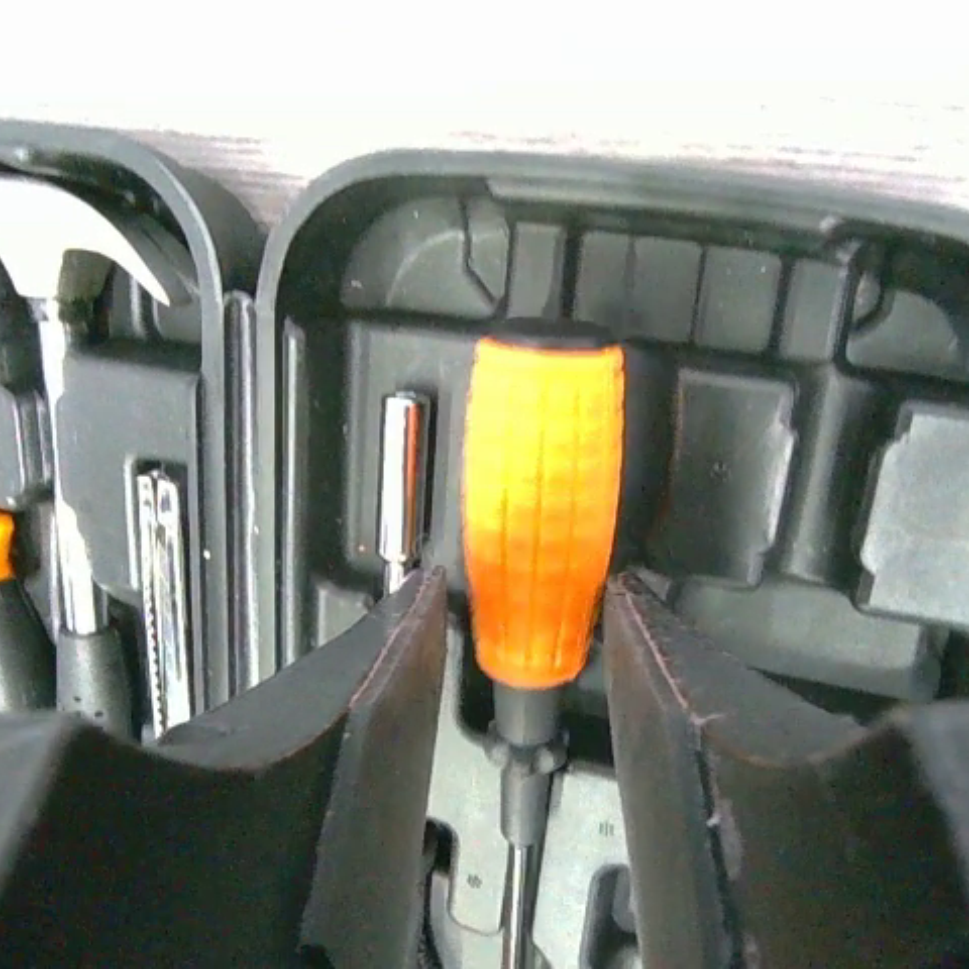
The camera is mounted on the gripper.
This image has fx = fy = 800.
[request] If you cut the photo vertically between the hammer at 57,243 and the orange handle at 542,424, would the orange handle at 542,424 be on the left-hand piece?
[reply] no
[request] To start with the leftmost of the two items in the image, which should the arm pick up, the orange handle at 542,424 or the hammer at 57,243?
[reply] the hammer
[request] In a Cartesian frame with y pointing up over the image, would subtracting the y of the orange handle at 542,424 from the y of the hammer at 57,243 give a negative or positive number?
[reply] positive
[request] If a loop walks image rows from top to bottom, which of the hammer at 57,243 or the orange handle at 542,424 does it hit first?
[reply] the hammer
